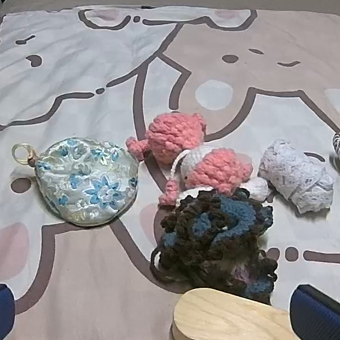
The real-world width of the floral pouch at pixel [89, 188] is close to 9.1 cm.
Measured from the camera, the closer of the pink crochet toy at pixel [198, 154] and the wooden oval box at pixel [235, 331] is the wooden oval box.
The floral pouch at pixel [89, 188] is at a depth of 35.7 cm.
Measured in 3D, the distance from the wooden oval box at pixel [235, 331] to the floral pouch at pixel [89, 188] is 17.2 cm.
